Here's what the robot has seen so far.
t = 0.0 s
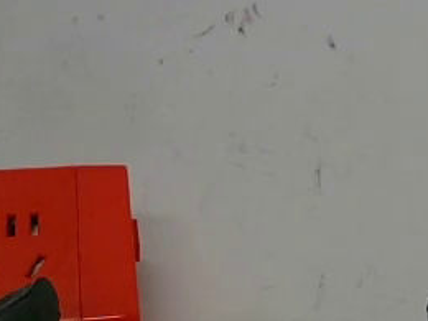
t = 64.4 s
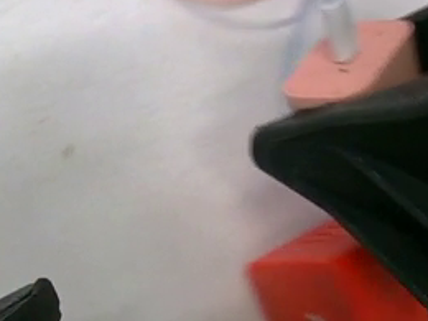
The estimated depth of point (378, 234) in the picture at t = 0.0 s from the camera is 270 millimetres.
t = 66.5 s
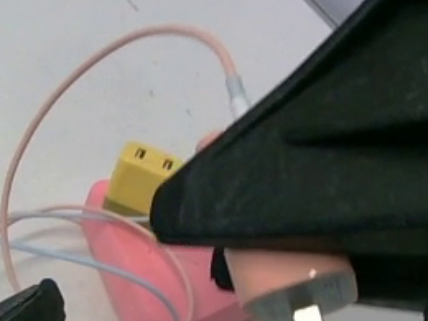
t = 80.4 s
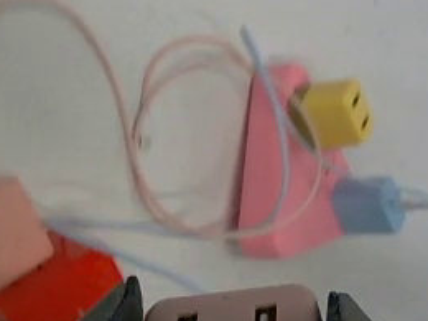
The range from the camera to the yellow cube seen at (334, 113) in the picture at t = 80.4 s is 419 millimetres.
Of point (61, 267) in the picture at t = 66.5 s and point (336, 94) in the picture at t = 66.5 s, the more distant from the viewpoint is point (61, 267) in the picture at t = 66.5 s.
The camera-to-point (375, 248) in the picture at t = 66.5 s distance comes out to 125 millimetres.
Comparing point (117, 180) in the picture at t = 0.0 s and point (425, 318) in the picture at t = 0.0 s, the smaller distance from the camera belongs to point (117, 180) in the picture at t = 0.0 s.
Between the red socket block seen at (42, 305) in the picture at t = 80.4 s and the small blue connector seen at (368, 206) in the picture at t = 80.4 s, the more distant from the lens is the small blue connector.
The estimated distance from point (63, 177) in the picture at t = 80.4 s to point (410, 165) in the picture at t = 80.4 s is 380 millimetres.
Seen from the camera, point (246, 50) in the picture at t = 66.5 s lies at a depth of 688 millimetres.
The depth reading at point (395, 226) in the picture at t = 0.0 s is 274 millimetres.
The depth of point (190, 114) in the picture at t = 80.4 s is 432 millimetres.
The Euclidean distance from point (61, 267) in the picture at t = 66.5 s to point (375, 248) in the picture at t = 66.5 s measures 327 millimetres.
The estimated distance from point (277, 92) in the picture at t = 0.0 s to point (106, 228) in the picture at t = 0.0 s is 148 millimetres.
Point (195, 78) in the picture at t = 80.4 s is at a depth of 433 millimetres.
